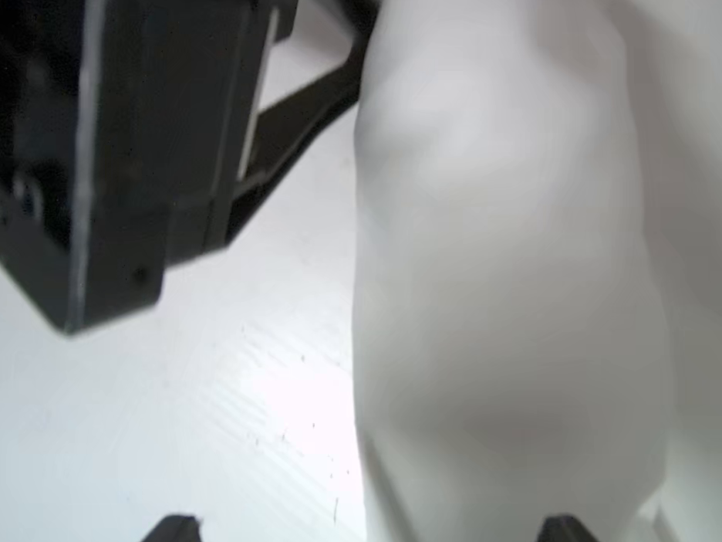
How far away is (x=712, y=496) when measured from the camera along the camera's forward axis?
160mm

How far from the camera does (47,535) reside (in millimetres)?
231

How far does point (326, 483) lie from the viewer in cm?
19.4

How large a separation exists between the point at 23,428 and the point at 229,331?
11.1 centimetres

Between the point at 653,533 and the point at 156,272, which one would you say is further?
the point at 653,533

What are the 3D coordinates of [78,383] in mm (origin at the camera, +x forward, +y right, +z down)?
(224, -120, 44)

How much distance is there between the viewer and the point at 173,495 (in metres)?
0.212

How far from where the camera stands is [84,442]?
224 mm

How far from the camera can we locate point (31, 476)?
0.233 metres

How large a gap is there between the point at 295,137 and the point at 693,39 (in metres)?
0.131

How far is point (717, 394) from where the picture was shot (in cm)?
15.9

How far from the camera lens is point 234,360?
20.3cm

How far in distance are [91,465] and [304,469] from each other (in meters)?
0.097

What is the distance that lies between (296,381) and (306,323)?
21 mm

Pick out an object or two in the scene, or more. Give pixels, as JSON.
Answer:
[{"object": "white shorts", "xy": [505, 269]}]

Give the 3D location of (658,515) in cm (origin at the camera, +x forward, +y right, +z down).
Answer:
(16.5, 9.3, 7.1)
